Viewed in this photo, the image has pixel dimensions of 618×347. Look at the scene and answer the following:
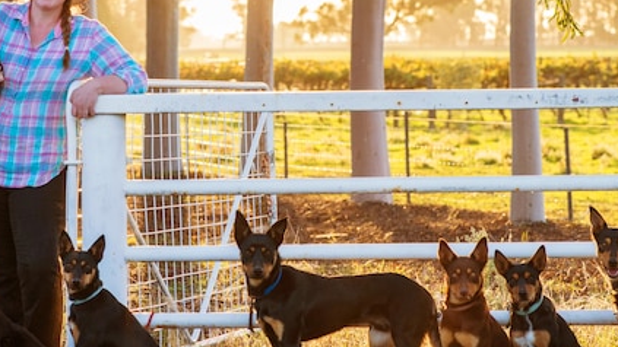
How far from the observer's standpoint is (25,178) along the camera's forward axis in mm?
6977

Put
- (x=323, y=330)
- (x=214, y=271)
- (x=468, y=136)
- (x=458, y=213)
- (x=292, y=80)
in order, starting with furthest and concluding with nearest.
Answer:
(x=292, y=80), (x=468, y=136), (x=458, y=213), (x=214, y=271), (x=323, y=330)

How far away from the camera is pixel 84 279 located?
252 inches

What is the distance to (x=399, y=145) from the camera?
33.0m

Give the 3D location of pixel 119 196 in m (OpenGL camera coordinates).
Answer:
(-0.96, -0.11, -6.94)

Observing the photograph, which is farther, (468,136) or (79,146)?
(468,136)

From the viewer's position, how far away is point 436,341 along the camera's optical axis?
6.65 meters

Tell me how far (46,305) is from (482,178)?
2310mm

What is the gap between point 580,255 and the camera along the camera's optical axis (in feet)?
22.3

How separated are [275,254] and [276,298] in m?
0.23

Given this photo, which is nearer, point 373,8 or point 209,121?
point 209,121

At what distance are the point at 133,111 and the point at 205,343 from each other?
167cm

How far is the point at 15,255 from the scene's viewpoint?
23.7 feet

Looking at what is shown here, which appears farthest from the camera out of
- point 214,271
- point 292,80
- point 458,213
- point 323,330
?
point 292,80

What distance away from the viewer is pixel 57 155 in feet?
23.2

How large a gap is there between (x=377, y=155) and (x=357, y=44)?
1.54 meters

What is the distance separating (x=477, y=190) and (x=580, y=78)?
45.8 metres

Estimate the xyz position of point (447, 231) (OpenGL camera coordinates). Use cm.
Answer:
(157, -65, -1575)

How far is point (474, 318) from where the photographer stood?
632 cm

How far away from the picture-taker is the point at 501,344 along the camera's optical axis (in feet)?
21.7

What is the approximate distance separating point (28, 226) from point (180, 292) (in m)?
3.37

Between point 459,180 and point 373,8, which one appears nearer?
point 459,180

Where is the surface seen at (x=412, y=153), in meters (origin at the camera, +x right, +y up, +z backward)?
(2.22, 0.42, -29.75)
